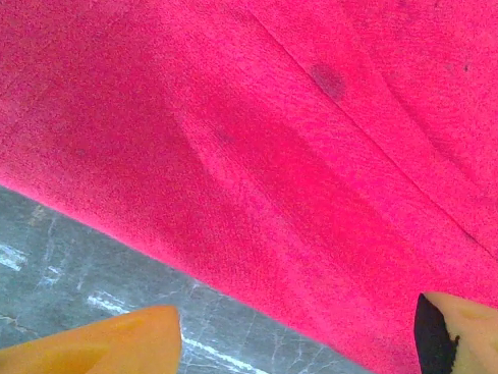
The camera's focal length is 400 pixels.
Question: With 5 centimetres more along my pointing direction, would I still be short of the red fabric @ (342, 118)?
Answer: Yes.

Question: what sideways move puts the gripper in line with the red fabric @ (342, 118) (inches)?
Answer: 0.7 inches to the right.

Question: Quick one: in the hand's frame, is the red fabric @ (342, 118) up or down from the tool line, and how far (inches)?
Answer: 0.8 inches up.

